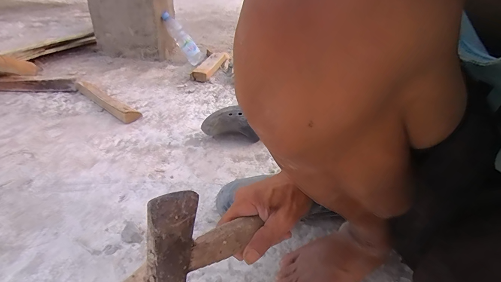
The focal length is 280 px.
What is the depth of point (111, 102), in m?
0.841
